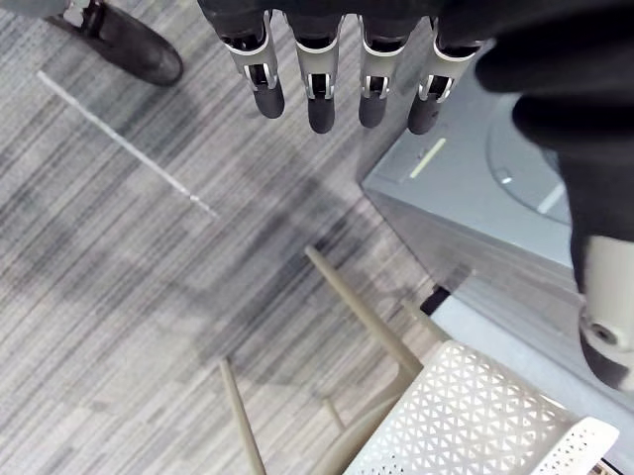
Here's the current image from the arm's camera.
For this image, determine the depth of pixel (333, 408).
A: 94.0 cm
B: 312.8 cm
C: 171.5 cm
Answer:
A
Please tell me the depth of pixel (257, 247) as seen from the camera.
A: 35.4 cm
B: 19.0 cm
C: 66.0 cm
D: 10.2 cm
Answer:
C
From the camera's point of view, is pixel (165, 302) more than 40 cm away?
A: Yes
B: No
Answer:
A
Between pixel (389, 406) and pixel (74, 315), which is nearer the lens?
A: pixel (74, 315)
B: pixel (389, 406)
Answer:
B
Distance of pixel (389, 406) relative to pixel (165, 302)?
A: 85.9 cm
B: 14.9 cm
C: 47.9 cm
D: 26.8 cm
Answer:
C
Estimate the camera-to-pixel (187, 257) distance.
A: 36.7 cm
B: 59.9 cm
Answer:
B
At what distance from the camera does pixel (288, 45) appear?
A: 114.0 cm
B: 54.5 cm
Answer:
B
